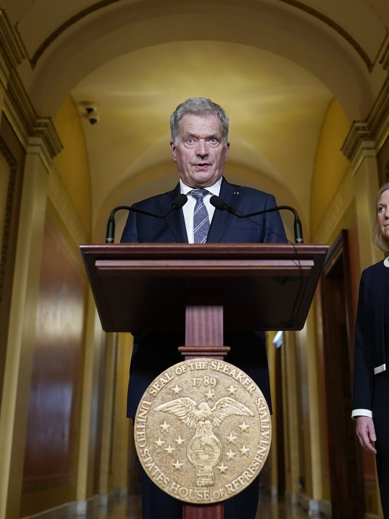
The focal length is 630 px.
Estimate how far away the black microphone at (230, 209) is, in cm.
149.0
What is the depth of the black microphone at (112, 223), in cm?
153.5
